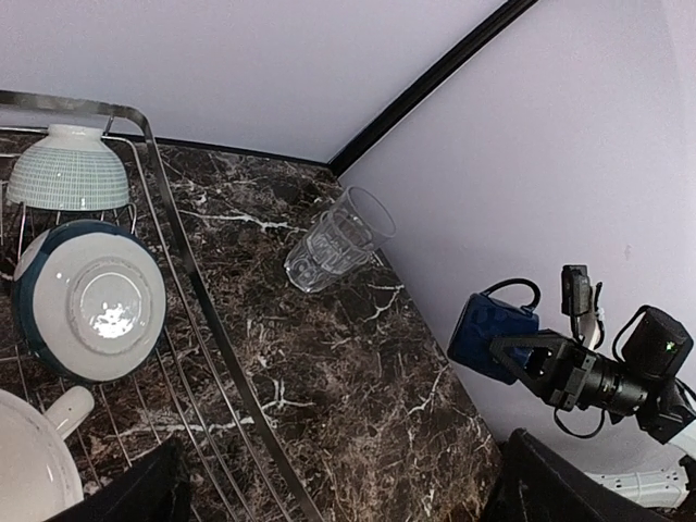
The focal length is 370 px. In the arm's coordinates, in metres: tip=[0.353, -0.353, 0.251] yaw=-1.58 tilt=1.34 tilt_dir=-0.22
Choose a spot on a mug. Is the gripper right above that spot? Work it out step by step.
Mug: at (49, 461)
Spot straight below the gripper: (136, 509)
Gap right in the image: about -0.073 m
Gap up in the image: about -0.006 m, ignoring height (the point only appears above the landing spot because of the viewpoint)
Image right, in the arm's axes = (cos(yaw), sin(yaw)) = (cos(-1.58), sin(-1.58)) = (-0.009, -1.000)
Image up, in the arm's axes = (-sin(yaw), cos(yaw)) = (1.000, -0.009)
Move = gap right * image right + gap up * image up = -0.073 * (-0.009, -1.000) + (-0.006) * (1.000, -0.009) = (-0.005, 0.073) m
Target = tip + move = (0.353, -0.353) + (-0.005, 0.073) = (0.348, -0.280) m
Distance to move = sqrt((-0.005)^2 + 0.073^2) = 0.073 m
Lined up (within 0.02 m)? 0.073 >= 0.02, so no
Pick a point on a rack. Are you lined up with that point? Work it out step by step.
Rack: at (243, 467)
Spot straight below the gripper: (136, 509)
Gap right in the image: about 0.086 m
Gap up in the image: about 0.065 m
Image right, in the arm's axes = (cos(yaw), sin(yaw)) = (cos(-1.58), sin(-1.58)) = (-0.009, -1.000)
Image up, in the arm's axes = (-sin(yaw), cos(yaw)) = (1.000, -0.009)
Move = gap right * image right + gap up * image up = 0.086 * (-0.009, -1.000) + 0.065 * (1.000, -0.009) = (0.064, -0.087) m
Target = tip + move = (0.353, -0.353) + (0.064, -0.087) = (0.417, -0.440) m
Distance to move = sqrt(0.064^2 + (-0.087)^2) = 0.108 m
Lined up (within 0.02 m)? 0.108 >= 0.02, so no
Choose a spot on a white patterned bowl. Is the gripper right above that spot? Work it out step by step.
White patterned bowl: at (69, 171)
Spot straight below the gripper: (136, 509)
Gap right in the image: about -0.153 m
Gap up in the image: about 0.168 m
Image right, in the arm's axes = (cos(yaw), sin(yaw)) = (cos(-1.58), sin(-1.58)) = (-0.009, -1.000)
Image up, in the arm's axes = (-sin(yaw), cos(yaw)) = (1.000, -0.009)
Move = gap right * image right + gap up * image up = -0.153 * (-0.009, -1.000) + 0.168 * (1.000, -0.009) = (0.169, 0.151) m
Target = tip + move = (0.353, -0.353) + (0.169, 0.151) = (0.522, -0.202) m
Distance to move = sqrt(0.169^2 + 0.151^2) = 0.227 m
Lined up (within 0.02 m)? 0.227 >= 0.02, so no
